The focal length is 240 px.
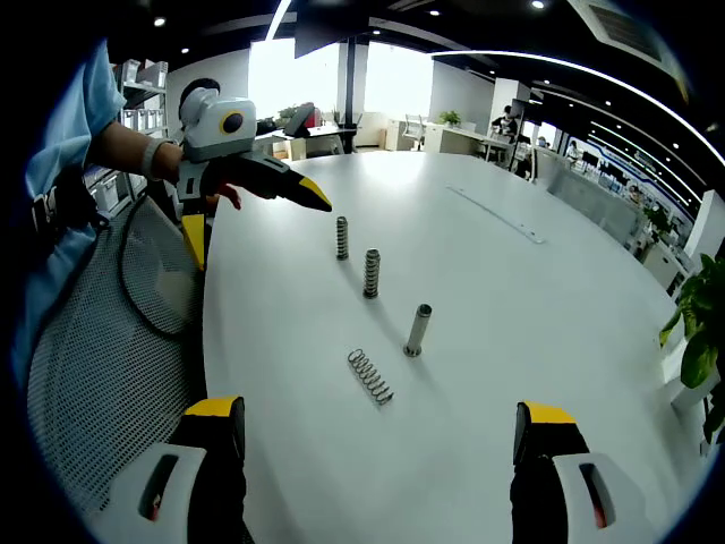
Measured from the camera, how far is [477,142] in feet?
10.756

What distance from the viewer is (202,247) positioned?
0.474 feet

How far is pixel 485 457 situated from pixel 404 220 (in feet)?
1.243

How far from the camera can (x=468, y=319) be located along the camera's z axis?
256mm

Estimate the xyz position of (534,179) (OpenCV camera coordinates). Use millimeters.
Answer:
(1378, -959, 1575)

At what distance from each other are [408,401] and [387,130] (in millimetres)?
5067

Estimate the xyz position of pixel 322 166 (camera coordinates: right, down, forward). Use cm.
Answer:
(-16.5, -39.8, 68.2)

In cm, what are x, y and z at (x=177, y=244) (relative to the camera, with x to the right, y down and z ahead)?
(-29.0, -6.9, 26.2)

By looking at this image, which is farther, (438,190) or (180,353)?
(438,190)

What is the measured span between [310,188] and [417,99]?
5.269 m

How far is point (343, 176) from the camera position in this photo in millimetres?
598

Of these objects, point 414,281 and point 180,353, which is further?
point 414,281

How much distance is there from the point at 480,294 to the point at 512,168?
13.749 ft

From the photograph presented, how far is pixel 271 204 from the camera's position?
17.75 inches

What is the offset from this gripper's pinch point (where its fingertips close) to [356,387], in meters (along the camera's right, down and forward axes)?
(-0.019, 0.020, 0.068)

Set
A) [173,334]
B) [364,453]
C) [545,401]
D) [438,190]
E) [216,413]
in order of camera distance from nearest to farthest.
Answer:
[216,413] < [364,453] < [545,401] < [173,334] < [438,190]

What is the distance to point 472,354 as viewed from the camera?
8.76 inches

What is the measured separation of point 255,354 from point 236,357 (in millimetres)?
21

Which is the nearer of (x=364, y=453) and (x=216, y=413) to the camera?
(x=216, y=413)

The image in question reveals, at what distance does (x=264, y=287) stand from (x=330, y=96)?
443.9 cm

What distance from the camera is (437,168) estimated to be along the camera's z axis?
746 millimetres

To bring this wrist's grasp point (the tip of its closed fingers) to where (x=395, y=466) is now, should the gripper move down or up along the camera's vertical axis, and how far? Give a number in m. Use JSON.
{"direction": "down", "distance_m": 0.070}

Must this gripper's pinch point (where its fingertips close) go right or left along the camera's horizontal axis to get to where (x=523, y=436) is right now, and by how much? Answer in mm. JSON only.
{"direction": "right", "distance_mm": 56}

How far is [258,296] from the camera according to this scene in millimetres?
262

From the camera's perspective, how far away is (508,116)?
277.1 centimetres

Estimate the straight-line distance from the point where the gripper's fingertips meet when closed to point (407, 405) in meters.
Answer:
0.071

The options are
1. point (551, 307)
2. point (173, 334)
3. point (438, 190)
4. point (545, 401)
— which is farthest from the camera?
point (438, 190)
